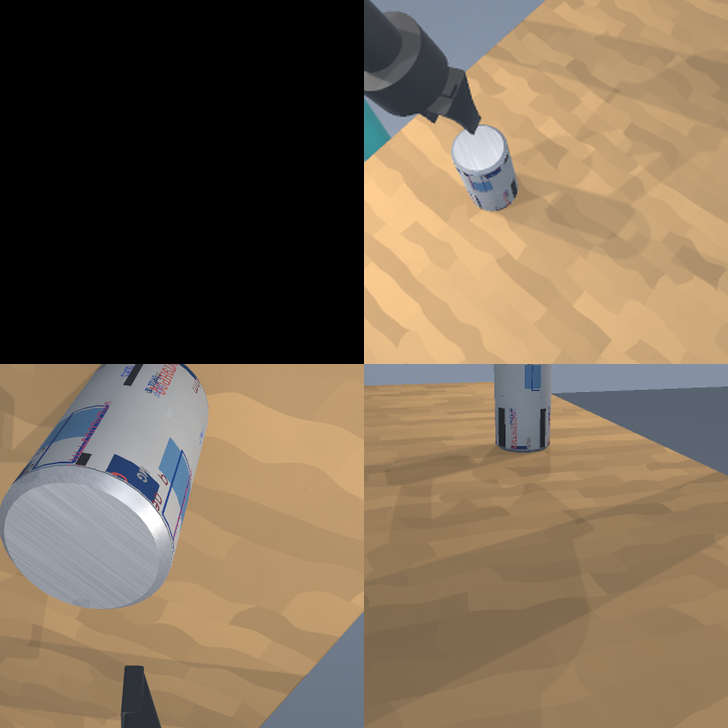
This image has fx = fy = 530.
distance from camera to the can located at x=109, y=487 ... 6.7 inches
far object point x=16, y=483 vs point x=341, y=616 ... point x=341, y=616
camera depth of point x=234, y=403 ... 10.8 inches
measured depth of point x=201, y=502 ... 12.4 inches
farther from lens, point x=165, y=696 or point x=63, y=567 ... point x=165, y=696
